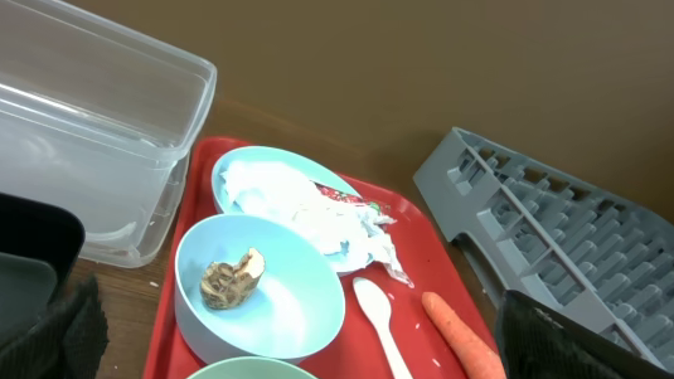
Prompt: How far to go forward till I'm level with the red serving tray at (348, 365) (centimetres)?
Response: That'd be 13.5 cm.

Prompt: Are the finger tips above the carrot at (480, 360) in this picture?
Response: Yes.

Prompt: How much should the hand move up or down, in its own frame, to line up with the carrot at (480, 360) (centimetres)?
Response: It's 21.6 cm down in the gripper's frame.

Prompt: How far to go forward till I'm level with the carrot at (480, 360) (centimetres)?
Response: That'd be 15.8 cm.

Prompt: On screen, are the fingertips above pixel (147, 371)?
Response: Yes.

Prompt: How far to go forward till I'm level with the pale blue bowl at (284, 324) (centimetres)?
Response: That'd be 14.8 cm.

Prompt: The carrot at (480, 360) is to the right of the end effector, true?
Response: Yes.

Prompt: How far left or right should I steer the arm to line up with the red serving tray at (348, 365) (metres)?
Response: It comes to 0.036 m to the right.

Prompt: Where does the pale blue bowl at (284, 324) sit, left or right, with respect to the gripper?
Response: Left!

